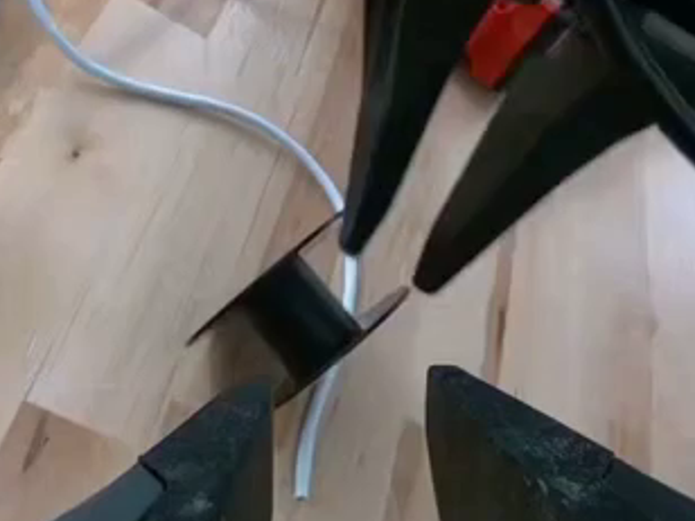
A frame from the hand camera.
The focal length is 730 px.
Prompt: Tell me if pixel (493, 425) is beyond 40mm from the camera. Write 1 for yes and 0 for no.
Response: 1

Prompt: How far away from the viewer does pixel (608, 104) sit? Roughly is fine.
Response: 172mm

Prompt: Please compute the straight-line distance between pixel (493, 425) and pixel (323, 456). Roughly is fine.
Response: 189mm

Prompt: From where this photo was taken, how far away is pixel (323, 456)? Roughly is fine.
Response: 263mm

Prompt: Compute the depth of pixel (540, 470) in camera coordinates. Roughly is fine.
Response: 72mm

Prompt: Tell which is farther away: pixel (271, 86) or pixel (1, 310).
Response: pixel (271, 86)

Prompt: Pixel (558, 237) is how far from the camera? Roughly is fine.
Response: 390mm

